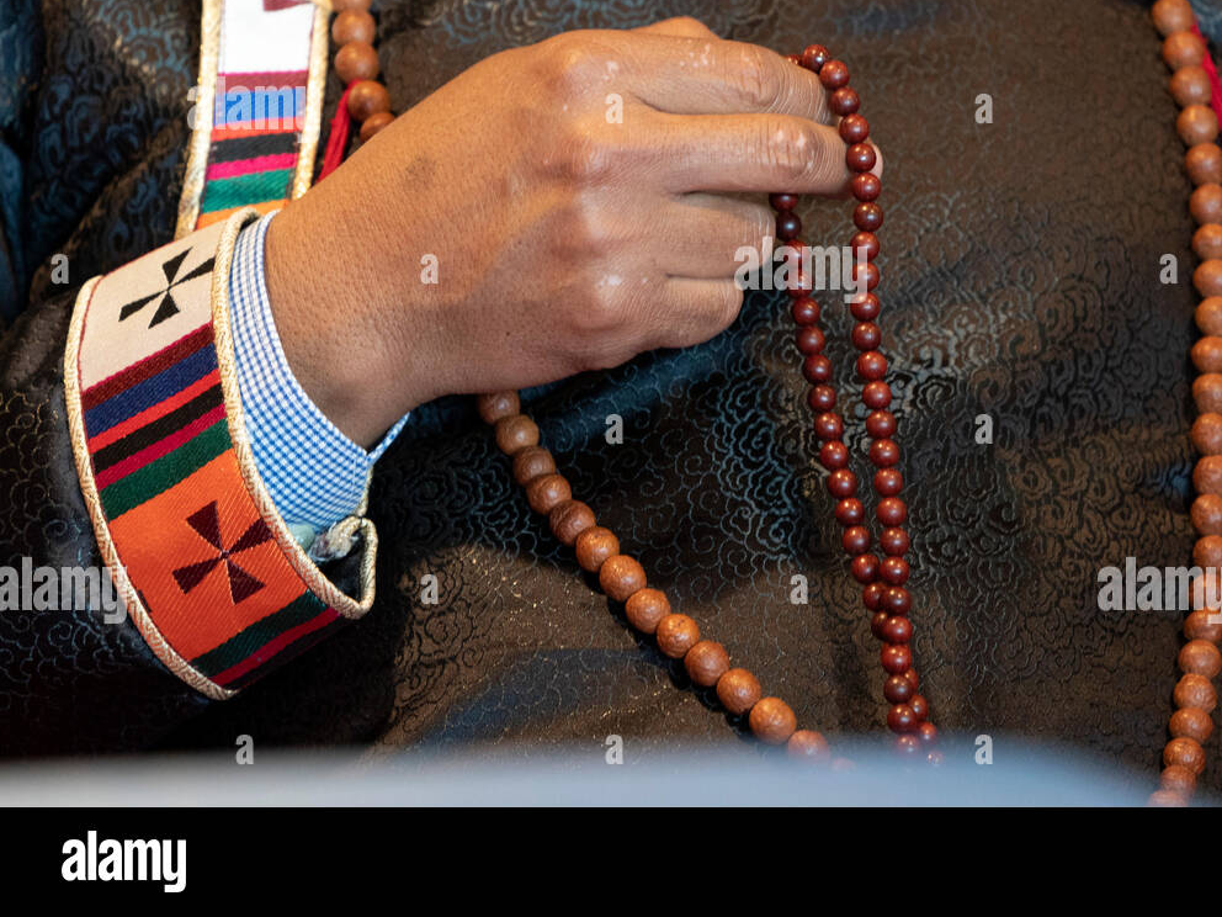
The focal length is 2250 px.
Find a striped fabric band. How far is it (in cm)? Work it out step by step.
Location: (186, 472)
Endpoints: (128, 265), (244, 683)
Span in the image = √((244 − 128)² + (683 − 265)²) = 434 px
Real span ≈ 10.1 cm
Depth = focal length × real span ÷ span in the image = 2250 × 10.1 ÷ 434 = 52.4 cm
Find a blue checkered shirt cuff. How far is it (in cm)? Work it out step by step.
Location: (288, 414)
Endpoints: (240, 231), (330, 526)
Span in the image = √((330 − 240)² + (526 − 231)²) = 308 px
Real span ≈ 7.2 cm
Depth = focal length × real span ÷ span in the image = 2250 × 7.2 ÷ 308 = 52.6 cm
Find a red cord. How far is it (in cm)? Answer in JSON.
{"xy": [1216, 85], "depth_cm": 63.2}
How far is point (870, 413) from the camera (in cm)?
57.7
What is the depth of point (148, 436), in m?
0.53
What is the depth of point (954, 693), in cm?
57.9
